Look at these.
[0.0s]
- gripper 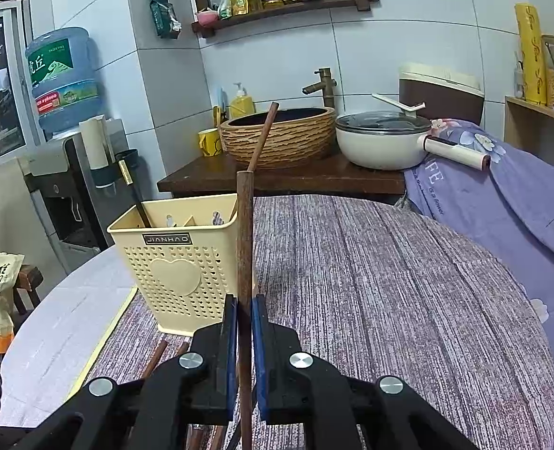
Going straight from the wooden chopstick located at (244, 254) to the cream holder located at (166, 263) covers 7.1 in.
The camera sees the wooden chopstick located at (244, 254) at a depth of 4.8 in.
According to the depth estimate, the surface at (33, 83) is 26.7 in from the camera.
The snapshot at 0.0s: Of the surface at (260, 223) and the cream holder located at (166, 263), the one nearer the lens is the cream holder located at (166, 263).
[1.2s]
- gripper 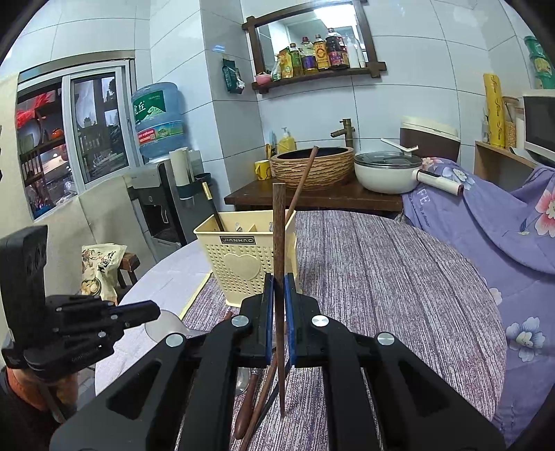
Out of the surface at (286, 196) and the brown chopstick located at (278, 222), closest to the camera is the brown chopstick located at (278, 222).
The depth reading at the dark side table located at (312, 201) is 31.9 in.
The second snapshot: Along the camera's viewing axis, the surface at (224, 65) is 34.2 in out.
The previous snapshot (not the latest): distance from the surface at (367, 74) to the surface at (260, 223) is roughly 31.8 in
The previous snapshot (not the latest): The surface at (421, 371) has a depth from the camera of 9.6 in.
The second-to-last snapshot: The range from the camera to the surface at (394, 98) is 39.3 in.
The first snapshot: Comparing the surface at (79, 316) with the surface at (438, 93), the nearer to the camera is the surface at (79, 316).
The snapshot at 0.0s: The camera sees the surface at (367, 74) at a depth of 38.8 in.
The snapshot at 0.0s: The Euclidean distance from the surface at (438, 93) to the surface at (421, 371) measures 31.6 in.
